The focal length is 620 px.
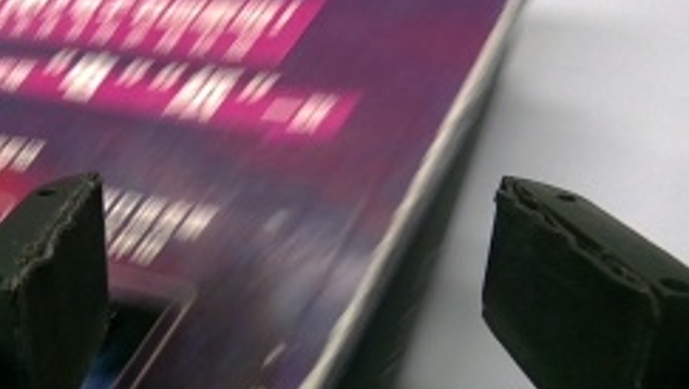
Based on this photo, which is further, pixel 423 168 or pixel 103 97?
pixel 103 97

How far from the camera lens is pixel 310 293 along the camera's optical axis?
3.68 inches

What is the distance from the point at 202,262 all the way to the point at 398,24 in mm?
73

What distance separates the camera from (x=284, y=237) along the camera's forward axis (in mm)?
100

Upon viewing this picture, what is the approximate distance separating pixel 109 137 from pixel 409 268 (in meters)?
0.077

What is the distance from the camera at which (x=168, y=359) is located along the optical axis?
0.296 ft

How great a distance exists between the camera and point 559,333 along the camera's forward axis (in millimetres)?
84

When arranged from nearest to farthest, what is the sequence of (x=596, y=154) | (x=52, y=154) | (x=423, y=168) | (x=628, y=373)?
(x=628, y=373), (x=423, y=168), (x=52, y=154), (x=596, y=154)

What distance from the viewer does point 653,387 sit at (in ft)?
0.238

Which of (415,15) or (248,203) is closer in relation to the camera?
(248,203)

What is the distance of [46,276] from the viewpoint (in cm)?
6.8

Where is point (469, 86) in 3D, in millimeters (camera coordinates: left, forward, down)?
(-25, 133, -22)

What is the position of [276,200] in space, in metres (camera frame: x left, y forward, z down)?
(0.012, 0.107, 0.001)

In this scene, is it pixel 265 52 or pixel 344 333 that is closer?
pixel 344 333

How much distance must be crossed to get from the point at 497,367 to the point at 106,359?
0.082 metres

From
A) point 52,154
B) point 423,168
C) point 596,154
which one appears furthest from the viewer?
point 596,154

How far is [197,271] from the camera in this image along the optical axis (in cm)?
9.9

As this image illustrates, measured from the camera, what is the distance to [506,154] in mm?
168

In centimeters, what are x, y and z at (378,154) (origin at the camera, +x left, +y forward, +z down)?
(-0.5, 11.0, -0.7)

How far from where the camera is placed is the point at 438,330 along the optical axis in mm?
142

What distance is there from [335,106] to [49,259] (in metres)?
0.069

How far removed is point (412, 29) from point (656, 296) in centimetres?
8.4

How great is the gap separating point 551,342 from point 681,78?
0.119 metres
